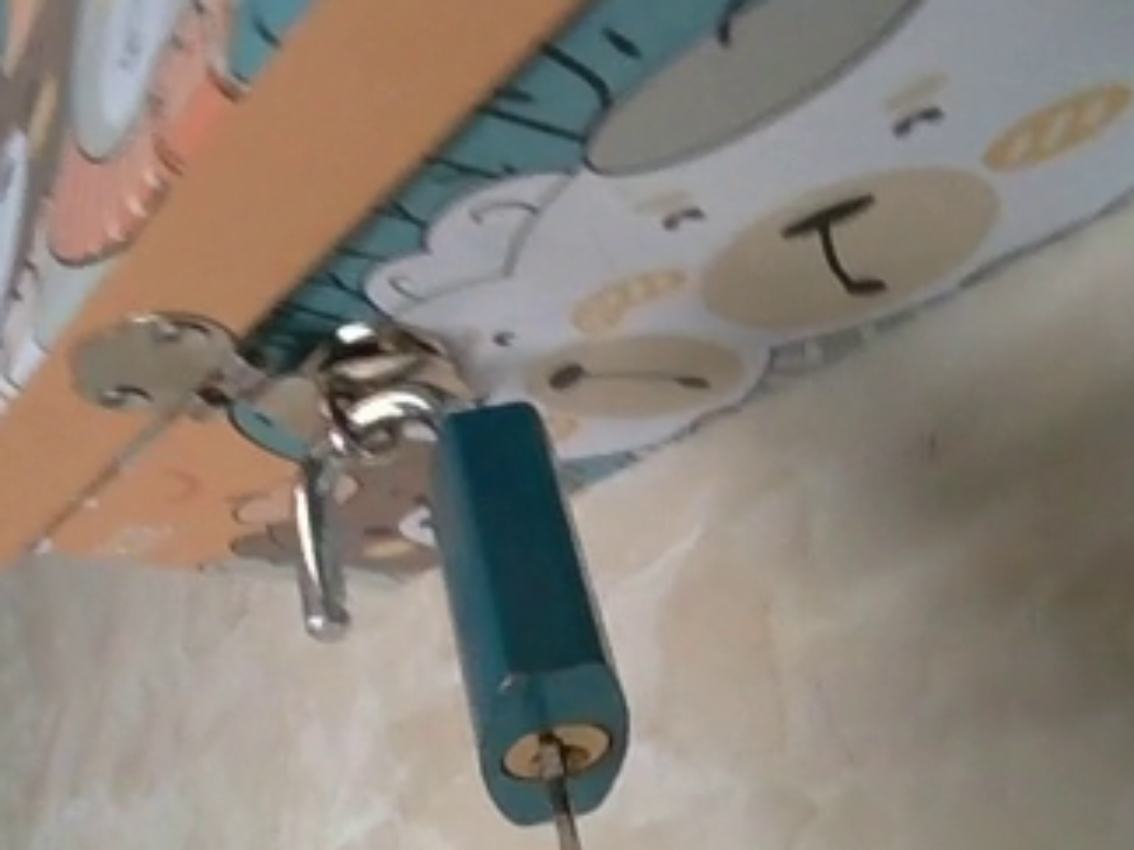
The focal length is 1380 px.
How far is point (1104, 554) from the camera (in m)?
0.113
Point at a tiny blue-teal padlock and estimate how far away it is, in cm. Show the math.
Pixel: (523, 603)
Edges: (486, 408), (554, 741)
Span in the image = √((554 − 486)² + (741 − 408)²) = 340 px
Actual span ≈ 2.6 cm
Depth = focal length × actual span ÷ span in the image = 1380 × 2.6 ÷ 340 = 10.6 cm
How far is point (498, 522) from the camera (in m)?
0.103
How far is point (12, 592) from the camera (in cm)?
44.1
